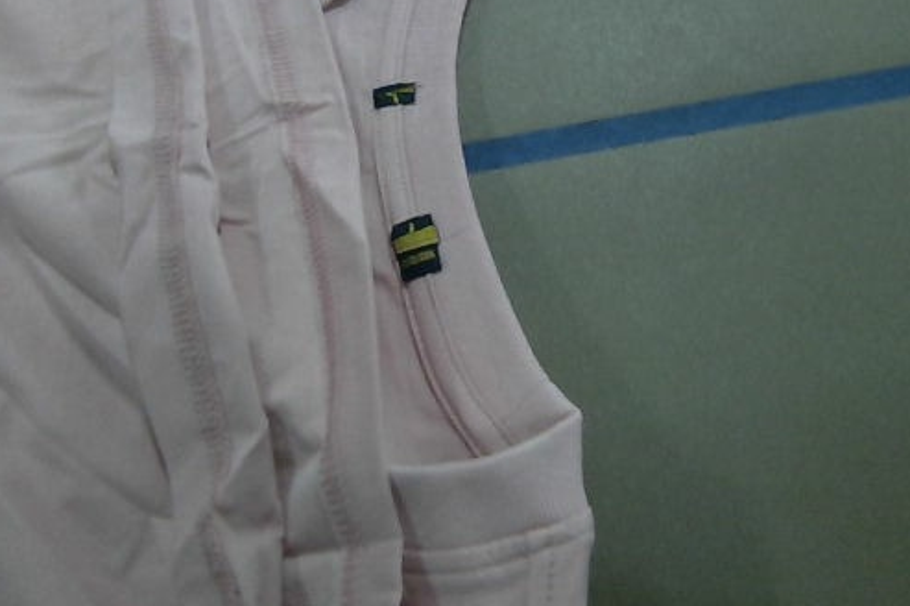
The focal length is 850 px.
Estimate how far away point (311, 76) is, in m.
0.24
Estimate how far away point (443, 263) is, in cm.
22.5
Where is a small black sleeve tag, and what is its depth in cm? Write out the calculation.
Location: (416, 235)
Edges: (410, 220), (425, 274)
Size in pixels = sqrt((425 - 410)^2 + (274 - 220)^2) = 56 px
True size: about 1.5 cm
Distance = focal length * true size / size in pixels = 850 * 1.5 / 56 = 22.8 cm
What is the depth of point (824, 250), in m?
0.23
